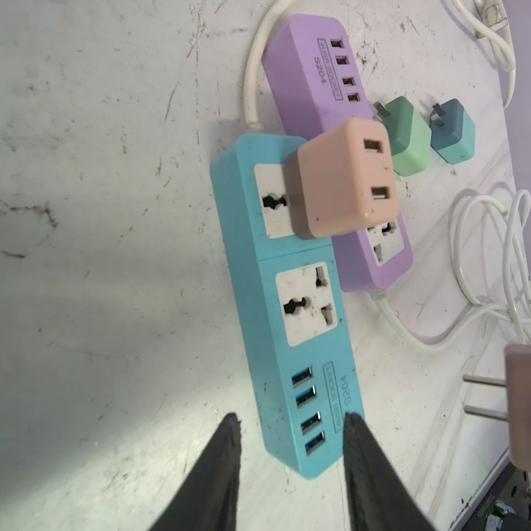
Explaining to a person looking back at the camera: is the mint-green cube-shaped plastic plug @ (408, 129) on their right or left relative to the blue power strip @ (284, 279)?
left

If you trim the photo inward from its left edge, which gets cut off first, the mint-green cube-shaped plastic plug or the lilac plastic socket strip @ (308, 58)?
the lilac plastic socket strip

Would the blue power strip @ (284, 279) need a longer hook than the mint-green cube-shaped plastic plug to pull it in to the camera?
no

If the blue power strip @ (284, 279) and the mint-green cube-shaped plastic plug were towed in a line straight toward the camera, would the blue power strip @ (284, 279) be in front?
yes

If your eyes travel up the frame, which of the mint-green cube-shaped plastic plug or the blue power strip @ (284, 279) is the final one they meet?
the mint-green cube-shaped plastic plug

